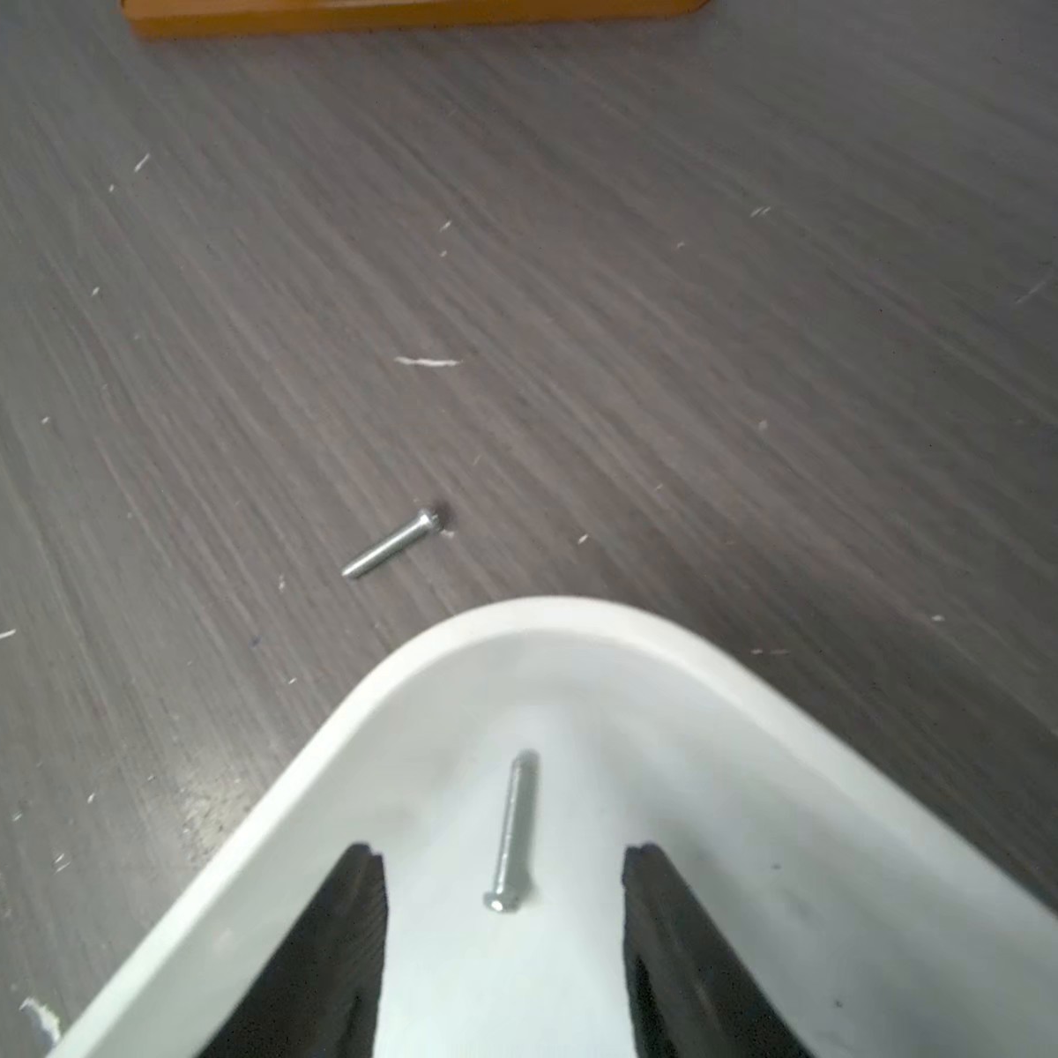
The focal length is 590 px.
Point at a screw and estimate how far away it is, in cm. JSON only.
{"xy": [423, 526], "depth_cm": 18.5}
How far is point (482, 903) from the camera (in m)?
0.14
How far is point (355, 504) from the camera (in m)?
0.20
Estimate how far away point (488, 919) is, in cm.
14.1
